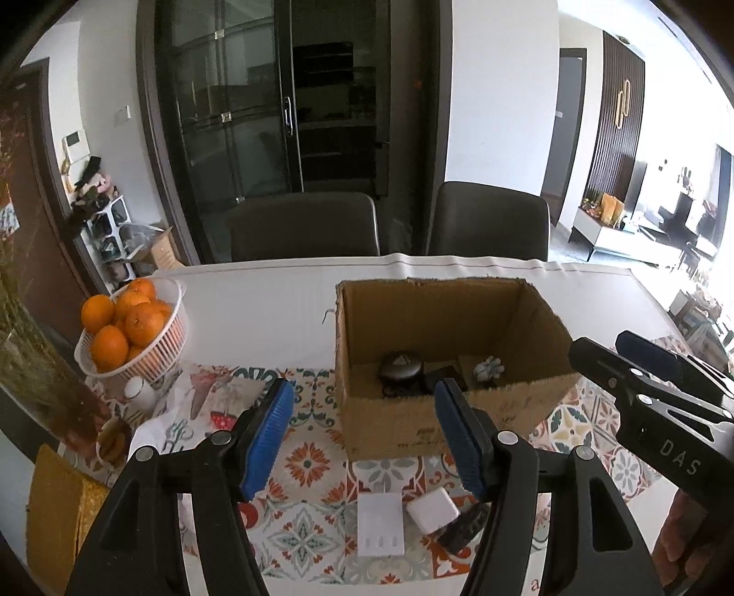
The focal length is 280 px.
The open cardboard box at (x=404, y=427) is how far from the camera? Report lengths in centimetres. Round it.
Answer:
Around 22 centimeters
Pixel (x=383, y=447) is how far from the camera? Report lengths in centimetres. Round it.
Answer:
Around 26 centimeters
The white cube charger at (x=432, y=509) is how far from the camera? Report lengths in centimetres. Round it.
Answer:
Around 23 centimeters
The small white cup at (x=138, y=392) is how far from the camera? Report lengths in centimetres. Round it.
Answer:
Around 27 centimeters
The flat white adapter at (x=380, y=524) is how far from the camera? Report lengths in centimetres. Round it.
Answer:
Around 23 centimeters
